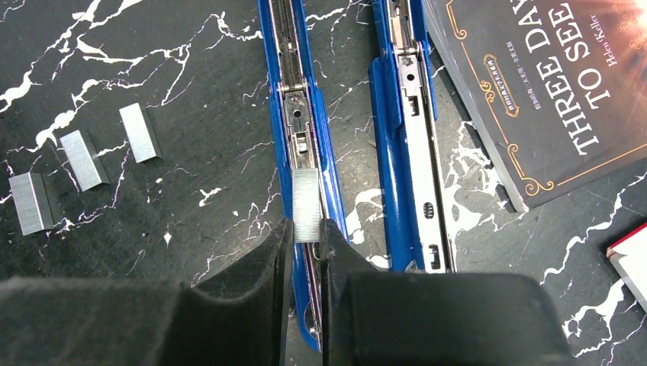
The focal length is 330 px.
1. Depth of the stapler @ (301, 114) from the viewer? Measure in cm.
17.3 centimeters
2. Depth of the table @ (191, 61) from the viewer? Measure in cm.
20.2 centimeters
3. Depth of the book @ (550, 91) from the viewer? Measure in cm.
19.0 centimeters
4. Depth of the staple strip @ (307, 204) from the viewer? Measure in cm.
15.3 centimeters
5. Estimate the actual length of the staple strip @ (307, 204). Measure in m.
0.035 meters
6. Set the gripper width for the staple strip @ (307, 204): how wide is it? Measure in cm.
1.3 centimeters
